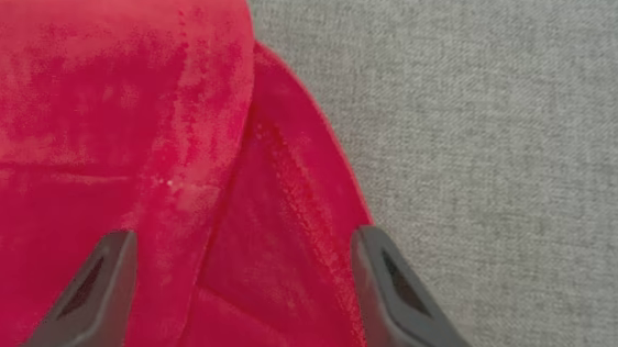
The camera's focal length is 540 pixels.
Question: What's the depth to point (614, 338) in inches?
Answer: 5.0

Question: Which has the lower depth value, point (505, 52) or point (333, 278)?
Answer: point (333, 278)

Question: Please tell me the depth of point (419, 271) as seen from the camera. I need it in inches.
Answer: 5.0

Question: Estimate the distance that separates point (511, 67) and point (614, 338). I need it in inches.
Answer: 2.8

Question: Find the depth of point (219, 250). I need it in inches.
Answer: 4.8

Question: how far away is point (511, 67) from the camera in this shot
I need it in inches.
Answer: 5.8

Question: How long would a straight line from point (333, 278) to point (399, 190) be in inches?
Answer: 1.1

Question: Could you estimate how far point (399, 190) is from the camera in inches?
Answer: 5.2

